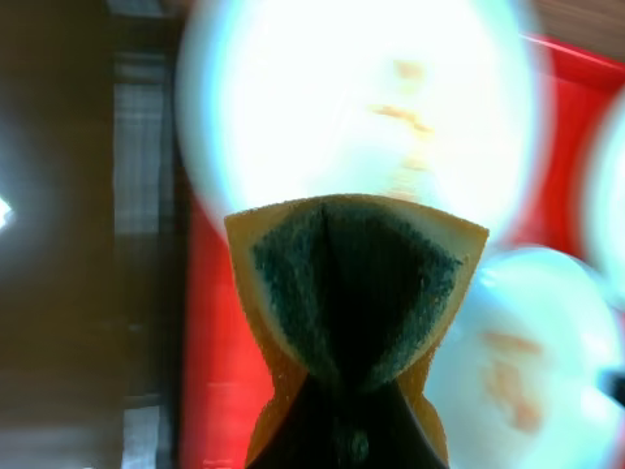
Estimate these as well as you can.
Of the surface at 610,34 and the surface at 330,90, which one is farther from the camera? The surface at 610,34 is further.
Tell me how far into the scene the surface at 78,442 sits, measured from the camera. It's about 0.192 m away.
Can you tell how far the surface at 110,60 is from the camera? Estimated at 0.181 m.
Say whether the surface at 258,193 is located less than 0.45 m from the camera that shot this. yes
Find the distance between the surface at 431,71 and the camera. Its depth is about 0.212 m.
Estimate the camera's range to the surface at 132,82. Approximately 0.184 m.
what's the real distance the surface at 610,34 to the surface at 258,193 I get 0.248 m.
